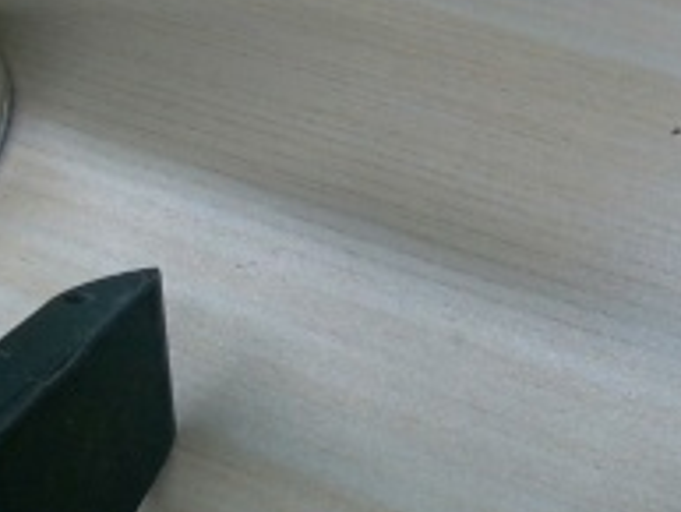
**Question:** Where along the depth axis is pixel [128, 316], counting from the camera in meters? Leave out the unit.
**Answer:** 0.079

**Question:** From the camera's point of view, which is nearer: pixel [1, 199] or pixel [633, 485]?
**Answer:** pixel [633, 485]

**Question:** Depth reading at pixel [202, 157] in meters? Leave out the unit.
**Answer:** 0.125

